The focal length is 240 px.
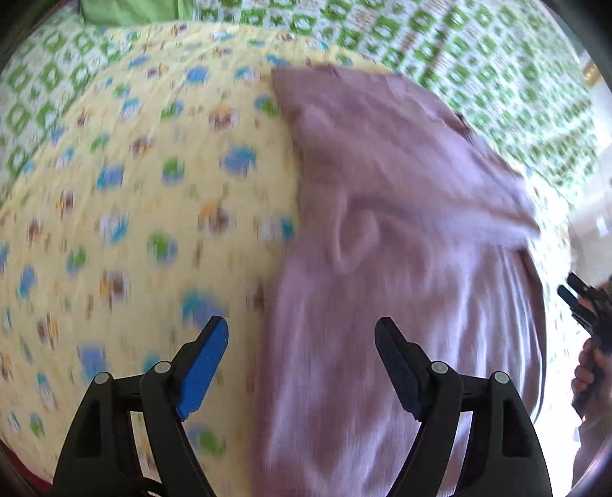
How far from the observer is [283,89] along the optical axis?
24.2 cm

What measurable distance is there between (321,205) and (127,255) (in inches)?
7.01

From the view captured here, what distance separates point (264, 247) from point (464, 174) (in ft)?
0.975

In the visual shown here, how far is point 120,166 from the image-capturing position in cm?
17.6

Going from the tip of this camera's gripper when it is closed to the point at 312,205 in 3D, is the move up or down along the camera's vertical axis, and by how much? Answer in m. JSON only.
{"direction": "up", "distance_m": 0.082}

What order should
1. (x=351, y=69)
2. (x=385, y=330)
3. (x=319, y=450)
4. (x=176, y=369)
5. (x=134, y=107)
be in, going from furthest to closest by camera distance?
(x=351, y=69)
(x=134, y=107)
(x=319, y=450)
(x=385, y=330)
(x=176, y=369)

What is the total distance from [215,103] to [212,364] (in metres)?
0.271

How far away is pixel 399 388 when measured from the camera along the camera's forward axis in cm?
7.7

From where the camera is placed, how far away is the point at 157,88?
0.203 m

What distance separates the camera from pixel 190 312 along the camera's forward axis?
0.533ft

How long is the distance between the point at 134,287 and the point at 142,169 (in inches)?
4.56

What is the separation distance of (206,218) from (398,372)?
0.180m

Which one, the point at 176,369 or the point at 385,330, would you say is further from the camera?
the point at 385,330

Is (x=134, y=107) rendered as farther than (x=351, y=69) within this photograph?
No

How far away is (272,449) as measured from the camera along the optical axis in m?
0.132

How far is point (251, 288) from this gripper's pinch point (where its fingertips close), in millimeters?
66

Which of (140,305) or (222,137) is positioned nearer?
(140,305)

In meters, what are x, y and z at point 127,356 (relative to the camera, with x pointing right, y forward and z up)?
(-0.135, 0.135, -0.077)

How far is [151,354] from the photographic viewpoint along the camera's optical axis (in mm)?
142

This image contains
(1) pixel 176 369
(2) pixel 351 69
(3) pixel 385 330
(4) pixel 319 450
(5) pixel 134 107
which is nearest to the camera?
(1) pixel 176 369

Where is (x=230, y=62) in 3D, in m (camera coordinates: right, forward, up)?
(-0.105, 0.249, 0.288)

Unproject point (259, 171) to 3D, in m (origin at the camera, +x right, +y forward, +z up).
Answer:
(-0.041, 0.216, 0.083)

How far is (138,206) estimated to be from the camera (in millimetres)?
173

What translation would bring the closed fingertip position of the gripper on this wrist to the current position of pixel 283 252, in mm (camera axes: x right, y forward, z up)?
(-15, 68, 39)

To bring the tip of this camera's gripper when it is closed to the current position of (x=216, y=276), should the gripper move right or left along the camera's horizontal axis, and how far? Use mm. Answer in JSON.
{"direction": "left", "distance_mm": 67}

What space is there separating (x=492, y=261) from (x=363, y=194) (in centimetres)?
23.3

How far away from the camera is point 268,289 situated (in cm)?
18.6
